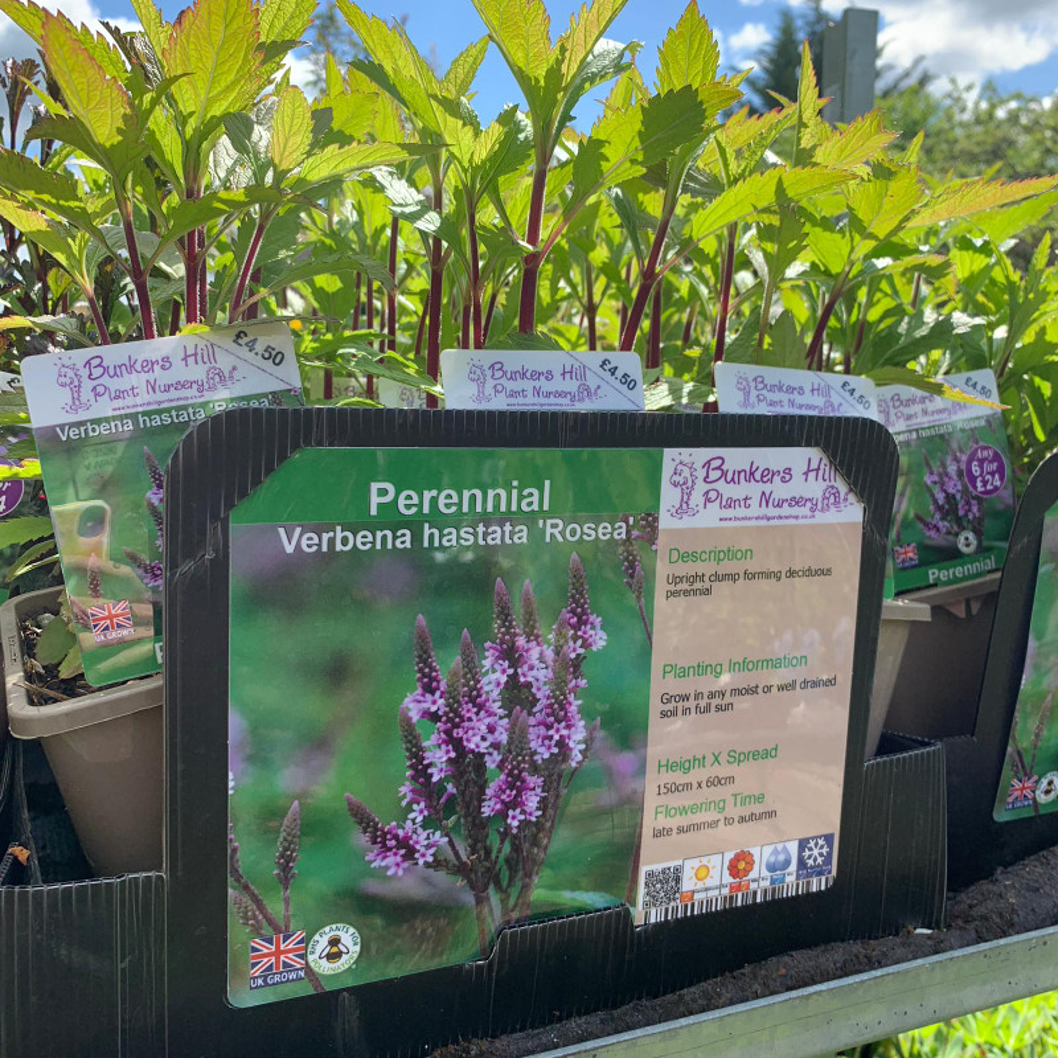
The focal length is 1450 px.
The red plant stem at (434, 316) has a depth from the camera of 584 mm.
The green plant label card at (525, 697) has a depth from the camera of 509 mm.
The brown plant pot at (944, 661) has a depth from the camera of 679 mm.
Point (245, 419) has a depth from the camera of 461 mm.
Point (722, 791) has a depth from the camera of 551 mm.
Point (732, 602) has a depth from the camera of 542 mm.
